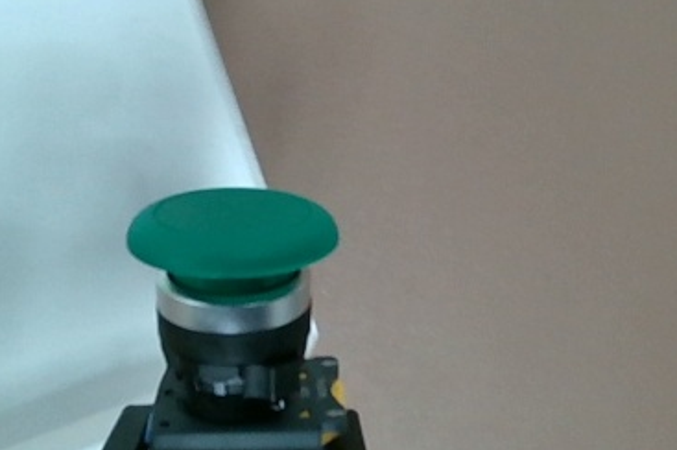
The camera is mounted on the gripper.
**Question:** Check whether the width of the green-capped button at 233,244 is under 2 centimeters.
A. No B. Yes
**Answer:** A. No

